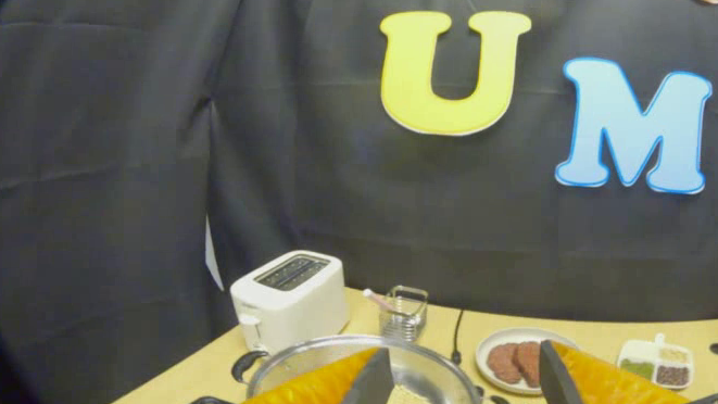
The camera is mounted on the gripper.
What is the distance between the camera and the point at (254,244), in millimeters? From the viewpoint of this photo, the point at (254,244) is 1035 millimetres away.
Please determine how far apart the point at (677,50) and the point at (420,22) are. Measure in millimeters. The actual distance between the point at (677,50) and the point at (420,22) is close to 637 millimetres.
How far does the camera sit from the point at (420,22), in millimeters? The distance between the lens and the point at (420,22) is 718 millimetres.
What's the additional depth of the point at (372,255) compared with the point at (668,110), in millimeters? The point at (372,255) sits deeper in the scene than the point at (668,110), by 371 millimetres.
